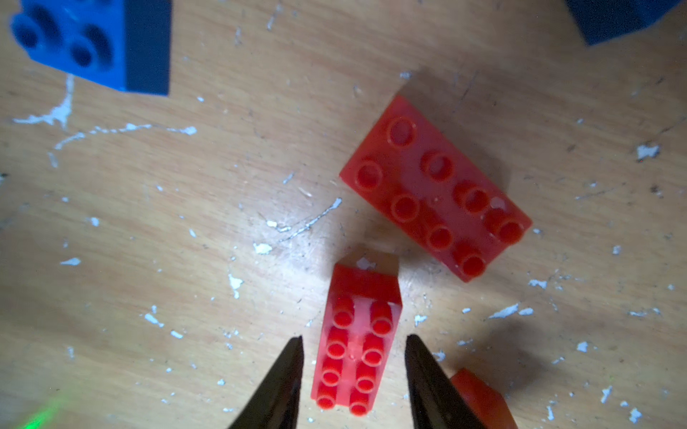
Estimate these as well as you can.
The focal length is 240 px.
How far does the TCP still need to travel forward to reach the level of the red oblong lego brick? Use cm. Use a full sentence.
Along the tool axis, the red oblong lego brick sits beyond the tool tip by 0.8 centimeters.
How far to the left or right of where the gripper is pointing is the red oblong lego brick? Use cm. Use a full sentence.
The lateral move that lines the hand up with the red oblong lego brick is 0.3 centimeters to the right.
